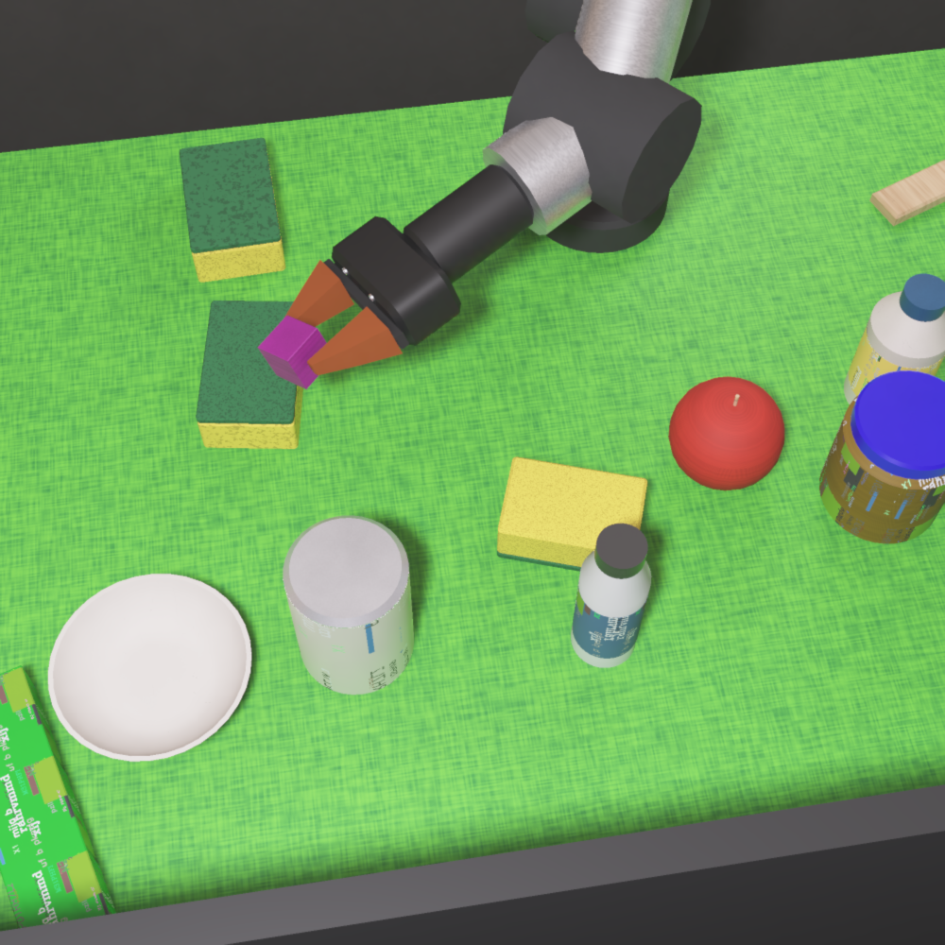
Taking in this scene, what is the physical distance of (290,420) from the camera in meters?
0.98

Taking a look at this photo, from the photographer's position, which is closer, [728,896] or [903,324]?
[728,896]

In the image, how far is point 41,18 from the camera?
1463mm

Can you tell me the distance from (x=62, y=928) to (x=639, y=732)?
41.0 centimetres

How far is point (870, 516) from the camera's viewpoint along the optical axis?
0.94m

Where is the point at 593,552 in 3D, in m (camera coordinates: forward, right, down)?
(0.851, 0.072, 0.047)

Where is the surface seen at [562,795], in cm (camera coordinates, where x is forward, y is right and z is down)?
(88.3, 5.6, 19.9)

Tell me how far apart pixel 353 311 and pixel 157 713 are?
0.34 m

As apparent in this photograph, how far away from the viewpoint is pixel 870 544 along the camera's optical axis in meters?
0.97

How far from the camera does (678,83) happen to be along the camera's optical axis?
119.6cm

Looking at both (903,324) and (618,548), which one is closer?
(618,548)

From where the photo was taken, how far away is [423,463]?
1005mm

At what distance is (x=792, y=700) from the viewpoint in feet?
3.00

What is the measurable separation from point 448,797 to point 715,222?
0.50 meters

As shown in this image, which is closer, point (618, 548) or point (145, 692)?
point (618, 548)

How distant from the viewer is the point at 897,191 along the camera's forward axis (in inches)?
44.10

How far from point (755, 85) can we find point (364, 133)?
0.33m

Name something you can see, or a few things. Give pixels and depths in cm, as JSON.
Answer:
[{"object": "bottle", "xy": [902, 335], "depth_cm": 95.0}]
